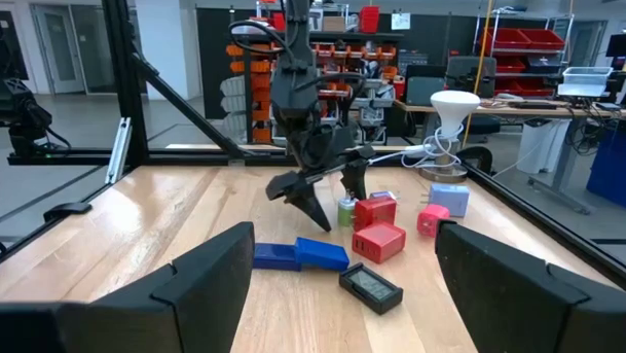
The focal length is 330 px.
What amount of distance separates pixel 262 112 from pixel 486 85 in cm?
193.3

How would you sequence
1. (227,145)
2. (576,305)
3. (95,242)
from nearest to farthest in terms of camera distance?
(576,305)
(95,242)
(227,145)

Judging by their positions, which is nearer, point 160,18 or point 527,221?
point 527,221

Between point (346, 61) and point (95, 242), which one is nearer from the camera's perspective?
point (95, 242)

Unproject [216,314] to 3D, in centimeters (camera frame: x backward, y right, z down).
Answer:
(-7.5, -2.2, 3.2)

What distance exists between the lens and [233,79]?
2.643 meters

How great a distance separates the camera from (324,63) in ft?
7.562

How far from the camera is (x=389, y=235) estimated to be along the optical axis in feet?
1.387

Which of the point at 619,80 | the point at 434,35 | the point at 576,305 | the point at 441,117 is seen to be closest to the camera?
the point at 576,305

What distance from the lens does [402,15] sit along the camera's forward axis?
172.76 inches

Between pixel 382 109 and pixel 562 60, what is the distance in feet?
9.275

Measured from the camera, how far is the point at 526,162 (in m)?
3.377

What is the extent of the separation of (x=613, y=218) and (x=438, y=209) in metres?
2.847

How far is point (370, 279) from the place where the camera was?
14.20 inches

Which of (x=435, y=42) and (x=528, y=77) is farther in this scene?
(x=435, y=42)

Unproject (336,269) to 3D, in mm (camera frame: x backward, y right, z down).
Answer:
(-385, 27, 108)

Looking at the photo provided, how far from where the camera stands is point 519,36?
3.583m

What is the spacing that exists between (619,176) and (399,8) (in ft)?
10.437

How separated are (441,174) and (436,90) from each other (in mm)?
1777

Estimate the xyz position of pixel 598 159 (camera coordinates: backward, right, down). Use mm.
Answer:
(-2807, 2431, -148)

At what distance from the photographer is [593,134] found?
2.717 m

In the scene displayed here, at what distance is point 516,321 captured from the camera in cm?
6.9

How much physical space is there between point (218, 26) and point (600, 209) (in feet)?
13.184
